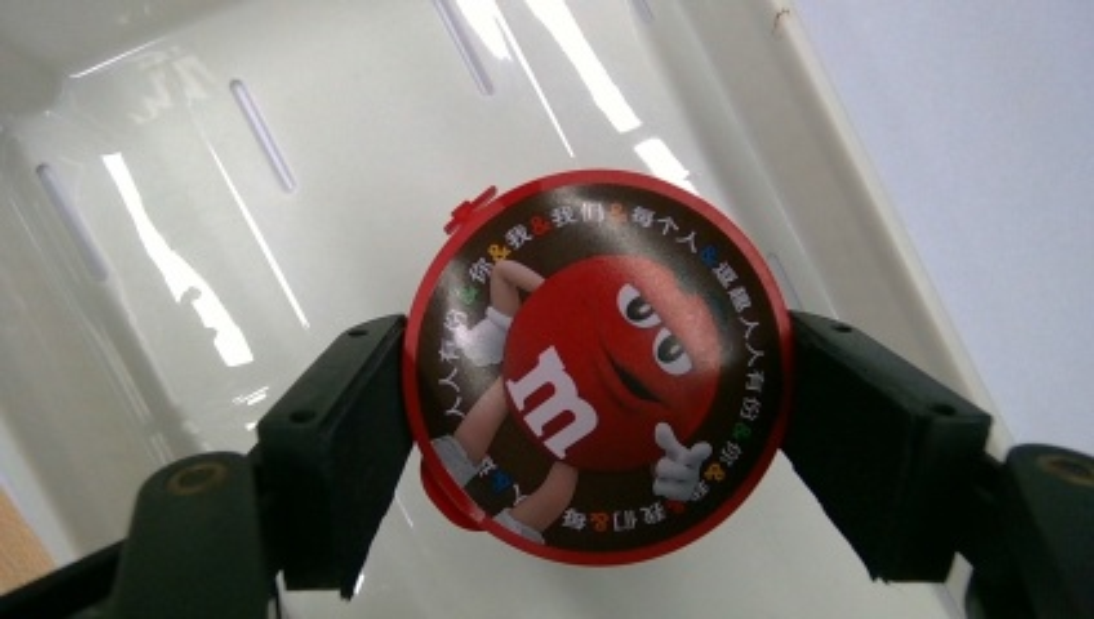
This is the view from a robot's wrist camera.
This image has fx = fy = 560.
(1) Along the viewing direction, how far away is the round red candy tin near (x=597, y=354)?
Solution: 82 millimetres.
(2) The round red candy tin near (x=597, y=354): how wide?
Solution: 57 millimetres.
